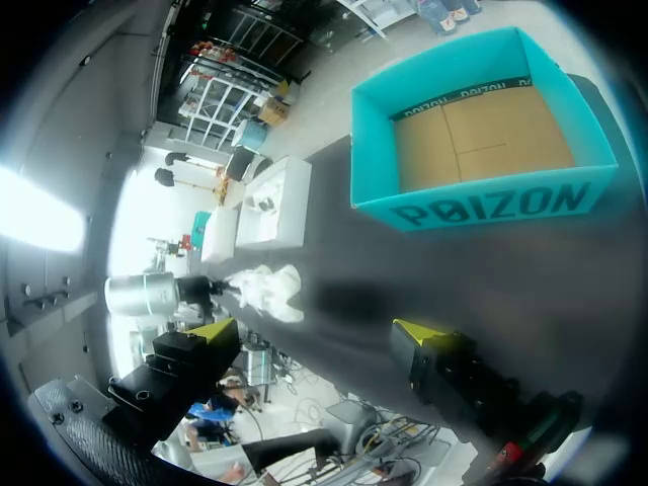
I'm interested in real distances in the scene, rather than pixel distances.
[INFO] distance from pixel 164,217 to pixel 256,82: 126 inches
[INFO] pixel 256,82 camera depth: 97 inches
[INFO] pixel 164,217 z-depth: 143 inches
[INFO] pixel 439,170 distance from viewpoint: 14 inches
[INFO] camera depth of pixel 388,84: 13 inches
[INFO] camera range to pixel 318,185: 26 inches
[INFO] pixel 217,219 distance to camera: 48 inches
